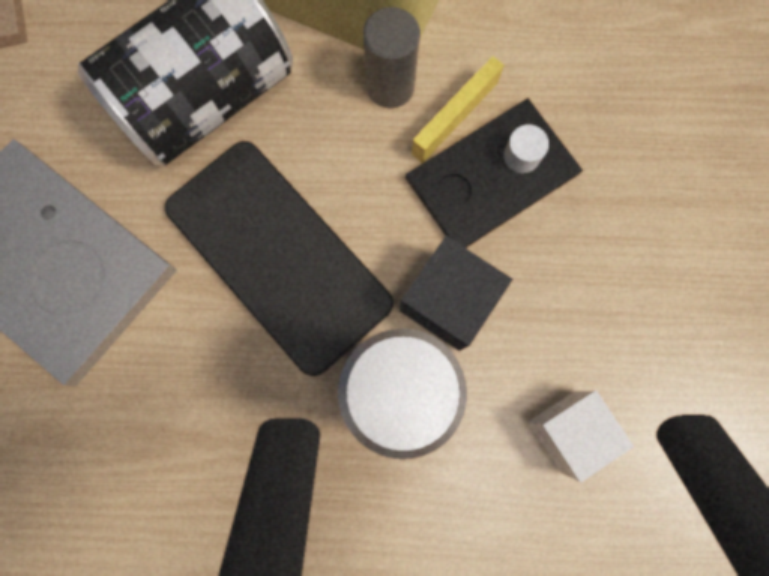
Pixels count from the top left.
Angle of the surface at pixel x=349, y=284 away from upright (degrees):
90 degrees
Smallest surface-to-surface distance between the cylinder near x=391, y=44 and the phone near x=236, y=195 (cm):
8cm
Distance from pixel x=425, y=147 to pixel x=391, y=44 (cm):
7cm
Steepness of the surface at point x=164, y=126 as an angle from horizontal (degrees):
62 degrees
